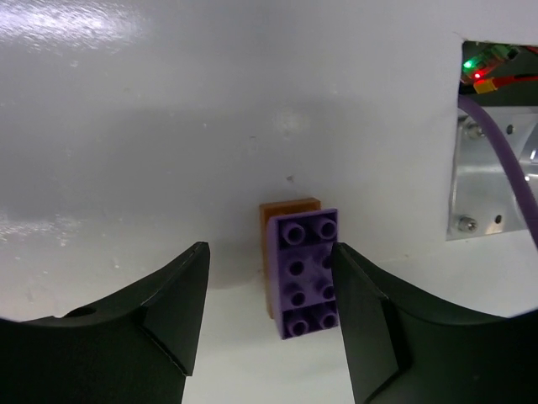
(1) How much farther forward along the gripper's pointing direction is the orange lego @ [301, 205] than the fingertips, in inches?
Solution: 1.3 inches
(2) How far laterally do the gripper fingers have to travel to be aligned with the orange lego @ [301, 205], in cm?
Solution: 1.7 centimetres right
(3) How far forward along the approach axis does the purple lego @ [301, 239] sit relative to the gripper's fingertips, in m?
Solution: 0.008 metres
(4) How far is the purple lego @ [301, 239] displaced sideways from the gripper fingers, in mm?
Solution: 15 millimetres right
